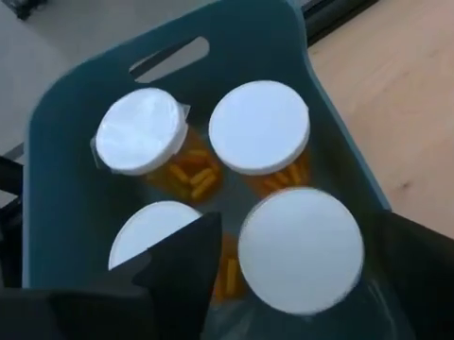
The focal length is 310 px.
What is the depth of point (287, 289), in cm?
10.1
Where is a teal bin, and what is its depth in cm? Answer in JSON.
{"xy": [82, 199], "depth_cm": 15.5}
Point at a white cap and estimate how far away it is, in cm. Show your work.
Location: (258, 121)
Edge pixels: (209, 127), (308, 127)
Size in pixels = 308 - 209 = 99 px
True size ≈ 4.3 cm
Distance = focal length · true size / size in pixels = 310 · 4.3 / 99 = 13.5 cm
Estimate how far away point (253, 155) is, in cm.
12.6
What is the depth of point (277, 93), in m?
0.14
